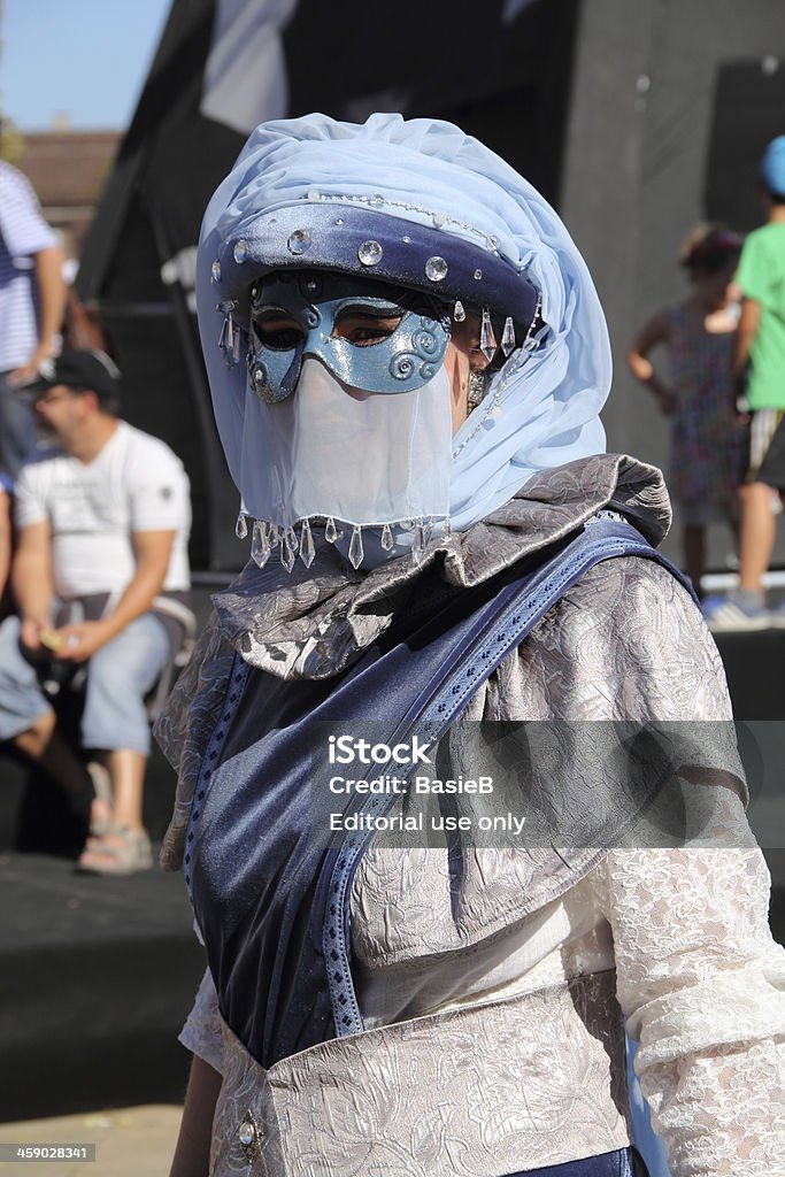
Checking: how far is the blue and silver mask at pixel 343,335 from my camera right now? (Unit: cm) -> 205.6
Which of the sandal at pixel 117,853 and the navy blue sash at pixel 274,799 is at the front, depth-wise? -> navy blue sash
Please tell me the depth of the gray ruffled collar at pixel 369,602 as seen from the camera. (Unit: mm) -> 2007
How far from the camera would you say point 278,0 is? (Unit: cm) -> 702.2
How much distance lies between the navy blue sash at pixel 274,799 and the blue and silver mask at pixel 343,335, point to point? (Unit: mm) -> 421
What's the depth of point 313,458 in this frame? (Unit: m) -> 2.062
